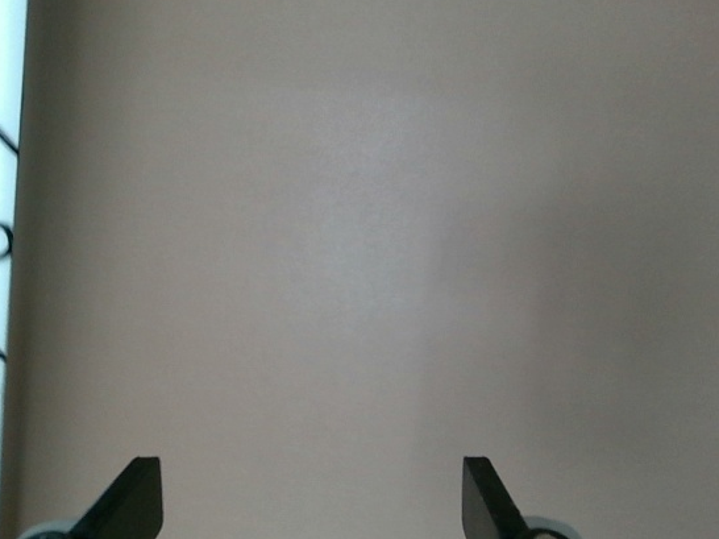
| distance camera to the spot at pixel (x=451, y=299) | 18.3 inches. |
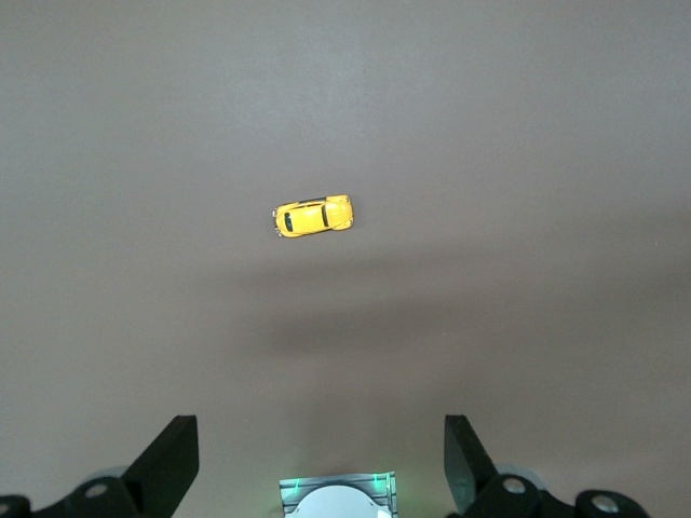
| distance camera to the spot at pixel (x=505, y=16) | 21.0 inches. |
